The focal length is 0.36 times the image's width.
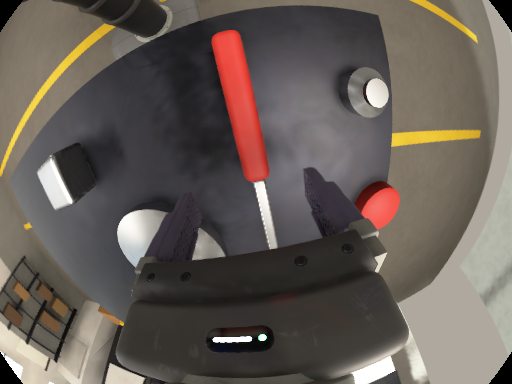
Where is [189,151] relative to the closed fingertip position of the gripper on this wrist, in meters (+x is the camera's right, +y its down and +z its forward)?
(-0.065, -0.045, 0.027)

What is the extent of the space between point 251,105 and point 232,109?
1.7cm

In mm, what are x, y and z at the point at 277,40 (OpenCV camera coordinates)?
(20, -142, 128)

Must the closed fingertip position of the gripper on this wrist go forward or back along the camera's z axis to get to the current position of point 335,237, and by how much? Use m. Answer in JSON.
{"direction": "back", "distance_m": 0.090}

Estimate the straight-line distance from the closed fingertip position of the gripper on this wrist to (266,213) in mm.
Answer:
59

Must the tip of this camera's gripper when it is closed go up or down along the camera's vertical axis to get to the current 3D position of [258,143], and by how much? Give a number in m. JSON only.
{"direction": "up", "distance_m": 0.046}

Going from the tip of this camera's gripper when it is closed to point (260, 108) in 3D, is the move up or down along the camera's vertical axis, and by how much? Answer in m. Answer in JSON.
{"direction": "up", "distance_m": 0.082}

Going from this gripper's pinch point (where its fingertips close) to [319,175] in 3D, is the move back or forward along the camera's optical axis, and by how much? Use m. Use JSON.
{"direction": "back", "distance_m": 0.026}

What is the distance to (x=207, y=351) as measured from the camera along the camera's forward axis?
3.5 centimetres

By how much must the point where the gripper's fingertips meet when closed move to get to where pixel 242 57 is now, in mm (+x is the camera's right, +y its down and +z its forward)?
(-6, -115, -30)

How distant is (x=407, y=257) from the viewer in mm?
1771

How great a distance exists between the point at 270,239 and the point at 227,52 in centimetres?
21.0

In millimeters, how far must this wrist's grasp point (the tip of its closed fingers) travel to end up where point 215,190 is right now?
65

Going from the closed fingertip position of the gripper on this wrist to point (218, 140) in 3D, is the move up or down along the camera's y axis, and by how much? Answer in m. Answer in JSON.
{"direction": "up", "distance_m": 0.054}

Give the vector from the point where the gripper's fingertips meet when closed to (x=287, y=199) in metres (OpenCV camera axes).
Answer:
(0.043, 0.007, 0.060)

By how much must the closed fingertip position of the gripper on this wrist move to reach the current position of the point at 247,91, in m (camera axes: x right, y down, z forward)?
(-0.001, -0.087, -0.016)

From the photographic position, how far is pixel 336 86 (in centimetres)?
15.1

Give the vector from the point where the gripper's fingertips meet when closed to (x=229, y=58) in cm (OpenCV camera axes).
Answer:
(-1.6, -11.2, -3.2)

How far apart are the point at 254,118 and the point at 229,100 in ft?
0.09

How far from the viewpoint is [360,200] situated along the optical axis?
0.688ft
